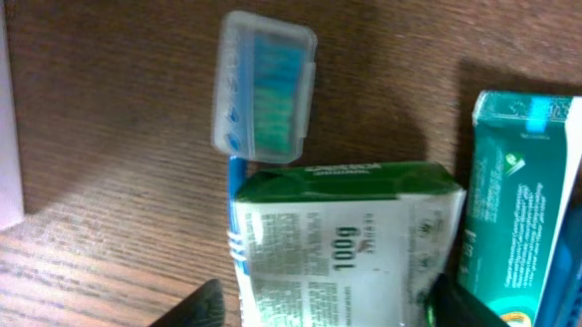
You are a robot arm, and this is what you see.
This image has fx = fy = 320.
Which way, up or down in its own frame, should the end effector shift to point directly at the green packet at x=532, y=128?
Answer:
Go up.
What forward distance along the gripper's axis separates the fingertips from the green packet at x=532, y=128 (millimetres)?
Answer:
Looks like 13 mm.
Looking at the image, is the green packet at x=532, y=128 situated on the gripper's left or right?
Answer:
The answer is right.
